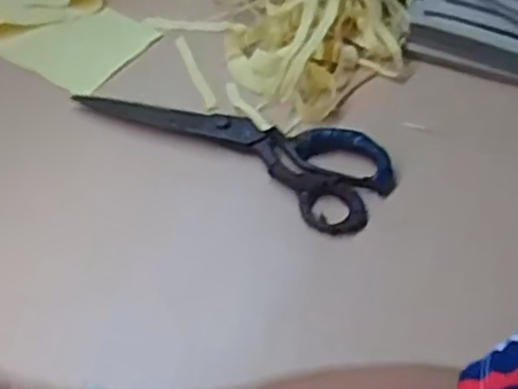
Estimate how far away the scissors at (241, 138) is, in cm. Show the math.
Opposite edges: (84, 96), (350, 235)
Actual size across the view ≈ 21.0 cm
Size in the image = √((350 − 84)² + (235 − 96)²) = 300 px
Focal length ≈ 740 px
Distance = focal length × actual size ÷ size in the image = 740 × 21.0 ÷ 300 = 51.8 cm
